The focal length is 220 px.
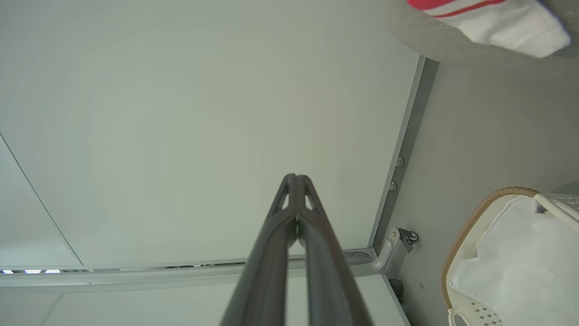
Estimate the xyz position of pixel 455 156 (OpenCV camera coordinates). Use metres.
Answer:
(0.439, -0.015, 0.577)

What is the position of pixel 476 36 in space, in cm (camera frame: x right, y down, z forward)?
(13.3, -8.9, 15.1)

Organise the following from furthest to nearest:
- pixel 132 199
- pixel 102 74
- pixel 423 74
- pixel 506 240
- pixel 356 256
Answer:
pixel 356 256 → pixel 132 199 → pixel 423 74 → pixel 102 74 → pixel 506 240

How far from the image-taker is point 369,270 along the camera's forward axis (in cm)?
80.7

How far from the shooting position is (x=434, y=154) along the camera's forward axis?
64.8cm

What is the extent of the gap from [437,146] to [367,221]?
38.1cm

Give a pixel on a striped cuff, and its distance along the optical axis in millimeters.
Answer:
[489,13], 132 millimeters

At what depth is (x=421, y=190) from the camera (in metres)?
0.712

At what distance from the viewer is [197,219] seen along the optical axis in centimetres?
78.5

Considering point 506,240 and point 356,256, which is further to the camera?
point 356,256

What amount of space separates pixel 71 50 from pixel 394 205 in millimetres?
1107

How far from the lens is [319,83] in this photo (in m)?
0.609

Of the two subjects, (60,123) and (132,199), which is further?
(132,199)

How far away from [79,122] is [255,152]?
1.598ft

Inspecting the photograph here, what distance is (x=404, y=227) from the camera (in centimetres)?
81.2

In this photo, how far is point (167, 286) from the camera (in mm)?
757

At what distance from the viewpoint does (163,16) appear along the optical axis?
505 mm

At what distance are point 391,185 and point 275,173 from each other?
1.502 feet
